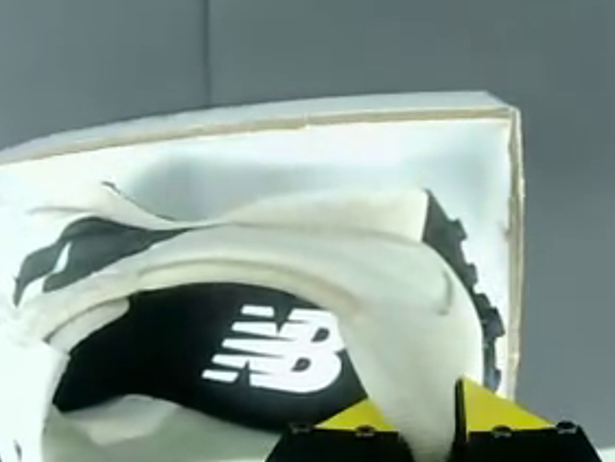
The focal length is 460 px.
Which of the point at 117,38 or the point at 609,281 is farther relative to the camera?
the point at 117,38

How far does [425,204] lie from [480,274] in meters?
0.046

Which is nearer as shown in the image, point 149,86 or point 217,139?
point 217,139

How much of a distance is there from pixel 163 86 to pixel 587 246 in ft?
1.022

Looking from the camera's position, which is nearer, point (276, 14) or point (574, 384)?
point (276, 14)

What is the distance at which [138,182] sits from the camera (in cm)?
21.5

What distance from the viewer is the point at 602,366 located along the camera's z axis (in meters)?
0.291

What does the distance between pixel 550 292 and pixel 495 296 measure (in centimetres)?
12.4

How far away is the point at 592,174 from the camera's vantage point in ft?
0.814

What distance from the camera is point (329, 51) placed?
0.268 m

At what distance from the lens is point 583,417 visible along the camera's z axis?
1.023 feet

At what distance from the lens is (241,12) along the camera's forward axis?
273 millimetres

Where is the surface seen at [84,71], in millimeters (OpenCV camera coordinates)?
(-184, -118, 320)

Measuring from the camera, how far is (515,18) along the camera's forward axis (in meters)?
0.231

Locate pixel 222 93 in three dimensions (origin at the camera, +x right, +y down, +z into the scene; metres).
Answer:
(-0.060, -0.089, 0.295)

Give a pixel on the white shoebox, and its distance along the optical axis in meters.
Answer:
(395, 141), 0.178 meters

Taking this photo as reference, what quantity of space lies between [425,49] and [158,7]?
7.40 inches

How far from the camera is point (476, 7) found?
235 millimetres
